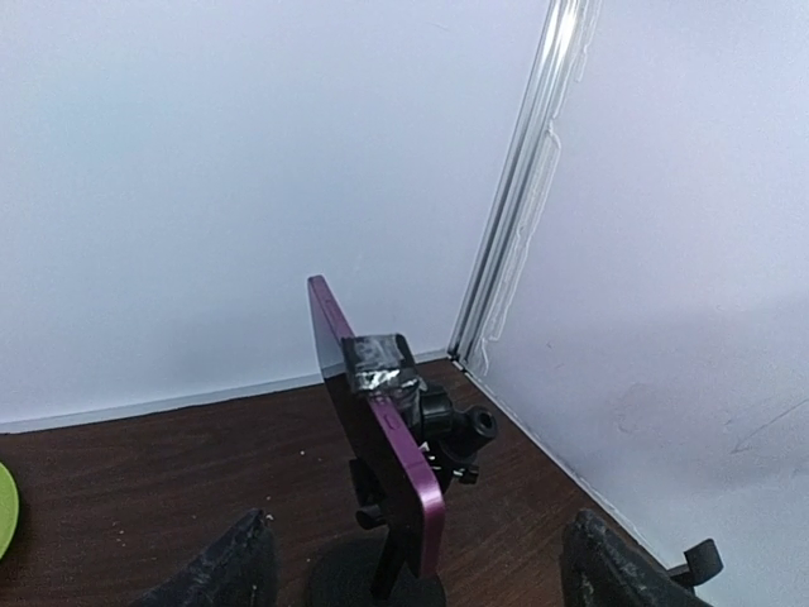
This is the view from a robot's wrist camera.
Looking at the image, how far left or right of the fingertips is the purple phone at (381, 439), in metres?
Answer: 0.013 m left
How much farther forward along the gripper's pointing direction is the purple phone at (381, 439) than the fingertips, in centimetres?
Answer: 4.8 cm
